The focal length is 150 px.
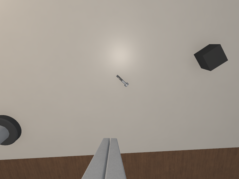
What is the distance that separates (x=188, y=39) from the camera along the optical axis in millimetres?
360

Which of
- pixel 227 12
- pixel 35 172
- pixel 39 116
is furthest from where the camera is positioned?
pixel 35 172

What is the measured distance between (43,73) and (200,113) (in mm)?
444

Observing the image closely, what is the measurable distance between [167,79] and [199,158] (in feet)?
3.955

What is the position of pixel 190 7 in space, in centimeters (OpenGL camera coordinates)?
(16.3, 18.9, -33.9)

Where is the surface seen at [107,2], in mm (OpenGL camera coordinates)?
(-26, 200, -335)

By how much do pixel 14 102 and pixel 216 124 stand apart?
578 mm

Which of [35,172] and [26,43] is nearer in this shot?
[26,43]

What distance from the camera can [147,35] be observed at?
357 millimetres

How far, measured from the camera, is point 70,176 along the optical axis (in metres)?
1.319

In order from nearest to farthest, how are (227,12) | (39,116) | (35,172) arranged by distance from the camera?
1. (227,12)
2. (39,116)
3. (35,172)

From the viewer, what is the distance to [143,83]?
0.393 meters

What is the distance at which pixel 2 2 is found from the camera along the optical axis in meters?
0.335

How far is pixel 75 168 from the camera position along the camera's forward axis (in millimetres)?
1293

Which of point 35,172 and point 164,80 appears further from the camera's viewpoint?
point 35,172

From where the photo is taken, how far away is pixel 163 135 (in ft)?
1.446

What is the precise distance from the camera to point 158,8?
0.339 meters

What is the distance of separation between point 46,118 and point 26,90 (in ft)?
0.314

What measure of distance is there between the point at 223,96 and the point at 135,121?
0.249 m

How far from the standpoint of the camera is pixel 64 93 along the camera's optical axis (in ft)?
1.313

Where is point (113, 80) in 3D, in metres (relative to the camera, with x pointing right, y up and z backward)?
(-0.015, 0.024, -0.390)

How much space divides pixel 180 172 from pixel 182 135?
111.2 centimetres
